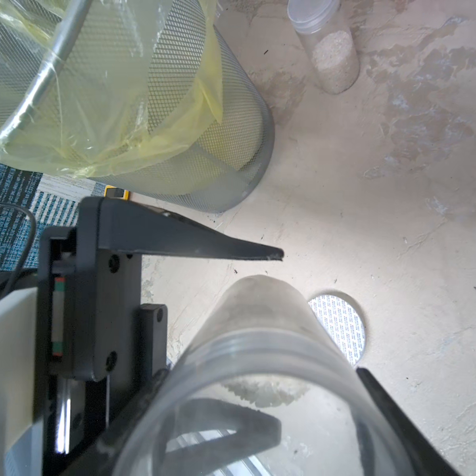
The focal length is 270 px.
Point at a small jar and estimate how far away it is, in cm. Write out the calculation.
Position in the image: (320, 23)
Endpoints: (304, 49), (350, 33)
Apparent size = √((350 - 304)² + (49 - 33)²) = 49 px
Physical size ≈ 5.6 cm
Depth = focal length × physical size / apparent size = 270 × 5.6 / 49 = 30.9 cm
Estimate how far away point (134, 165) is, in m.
0.262
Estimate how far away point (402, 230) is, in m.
0.308
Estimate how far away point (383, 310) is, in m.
0.304
